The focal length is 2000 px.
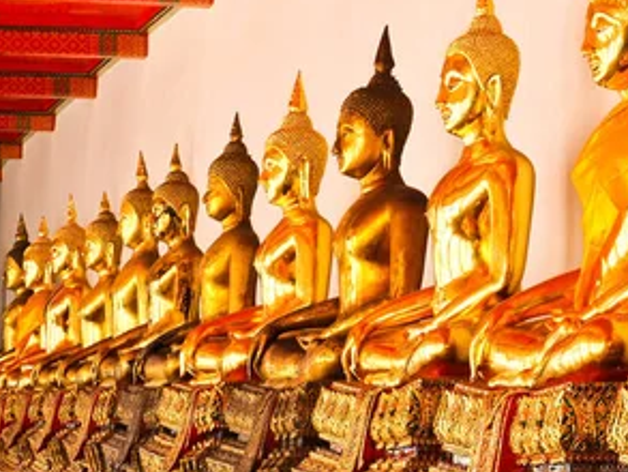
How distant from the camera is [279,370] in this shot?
6.41m

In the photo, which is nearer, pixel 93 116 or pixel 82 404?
pixel 82 404

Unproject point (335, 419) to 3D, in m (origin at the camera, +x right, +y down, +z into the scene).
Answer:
(0.06, 0.52, 5.71)

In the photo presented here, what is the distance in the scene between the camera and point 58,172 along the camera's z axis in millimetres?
15017

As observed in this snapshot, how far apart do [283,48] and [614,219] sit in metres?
4.54

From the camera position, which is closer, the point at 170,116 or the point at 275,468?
the point at 275,468

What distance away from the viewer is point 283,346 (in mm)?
6456

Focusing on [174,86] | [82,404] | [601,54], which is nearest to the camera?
[601,54]

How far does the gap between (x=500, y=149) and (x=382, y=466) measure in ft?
3.08

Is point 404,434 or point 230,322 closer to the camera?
point 404,434

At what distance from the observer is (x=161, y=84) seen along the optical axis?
11.8 metres

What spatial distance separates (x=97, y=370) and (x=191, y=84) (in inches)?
101

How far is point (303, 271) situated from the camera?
7.08 meters

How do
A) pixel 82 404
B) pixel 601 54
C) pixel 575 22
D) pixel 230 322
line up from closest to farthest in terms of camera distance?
pixel 601 54 → pixel 575 22 → pixel 230 322 → pixel 82 404

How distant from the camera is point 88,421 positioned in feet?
29.3

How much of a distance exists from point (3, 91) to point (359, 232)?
8252mm

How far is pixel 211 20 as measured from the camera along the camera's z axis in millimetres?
10697

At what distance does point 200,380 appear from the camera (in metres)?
7.30

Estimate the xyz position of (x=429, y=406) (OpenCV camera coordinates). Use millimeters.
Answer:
(297, 437, 5128)

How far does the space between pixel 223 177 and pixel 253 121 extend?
66.2 inches

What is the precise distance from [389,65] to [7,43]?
21.2ft

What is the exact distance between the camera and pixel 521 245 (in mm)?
5416

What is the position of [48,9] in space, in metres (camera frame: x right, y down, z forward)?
(-1.57, -1.33, 11.83)
